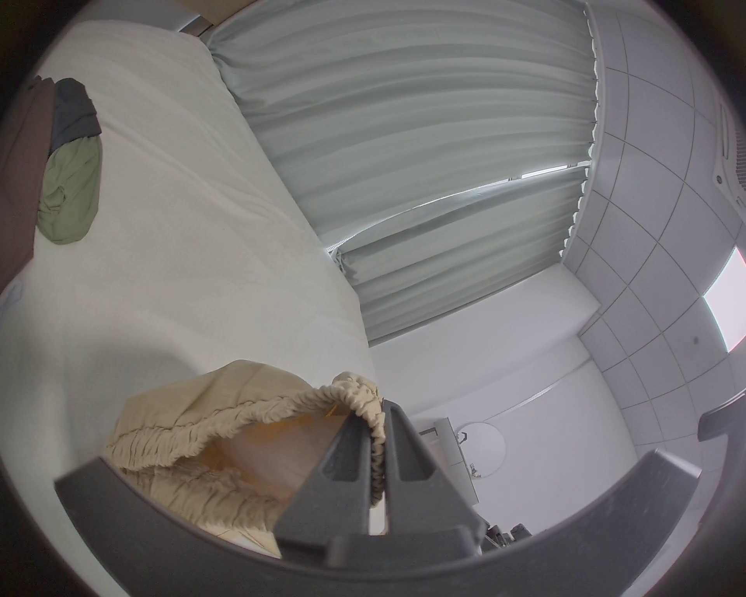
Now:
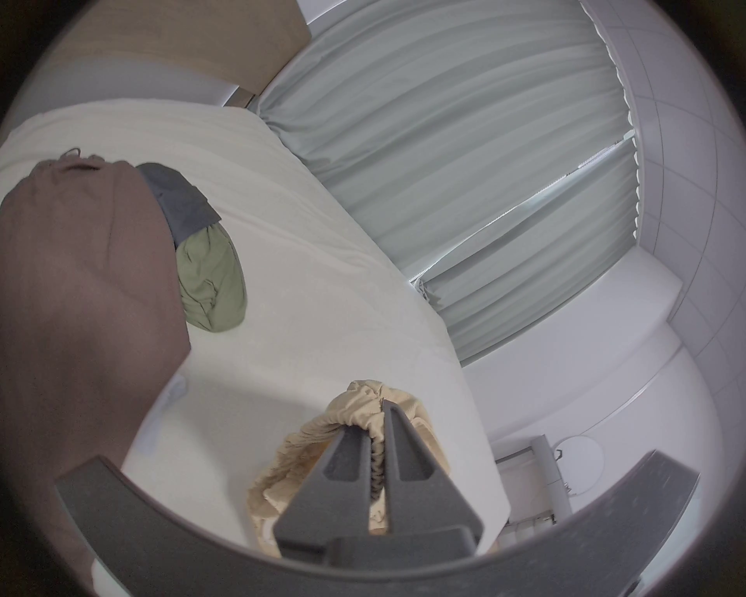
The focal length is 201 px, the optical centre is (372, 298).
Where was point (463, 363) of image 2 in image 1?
[371, 342]
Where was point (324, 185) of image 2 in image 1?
[251, 128]
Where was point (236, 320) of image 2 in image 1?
[75, 232]
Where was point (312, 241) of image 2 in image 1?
[203, 175]
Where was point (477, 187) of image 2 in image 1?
[413, 167]
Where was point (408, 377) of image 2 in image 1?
[286, 341]
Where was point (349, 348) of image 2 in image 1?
[205, 293]
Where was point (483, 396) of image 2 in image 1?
[391, 376]
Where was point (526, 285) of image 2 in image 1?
[445, 275]
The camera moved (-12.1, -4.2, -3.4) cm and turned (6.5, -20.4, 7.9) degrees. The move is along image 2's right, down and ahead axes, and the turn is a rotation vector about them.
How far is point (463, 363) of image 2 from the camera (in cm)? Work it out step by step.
Same point in image 1: (371, 342)
Lens distortion: small
With the camera's turn undone = (371, 342) rotated by (-6.5, 20.4, -7.9) degrees = (455, 365)
Disparity in x = 455 - 463 = -8 px, too small to triangulate
Depth ≈ 206.4 cm
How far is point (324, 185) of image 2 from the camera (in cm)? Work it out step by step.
Same point in image 1: (251, 128)
Lens distortion: too large to triangulate
Depth ≈ 99.3 cm
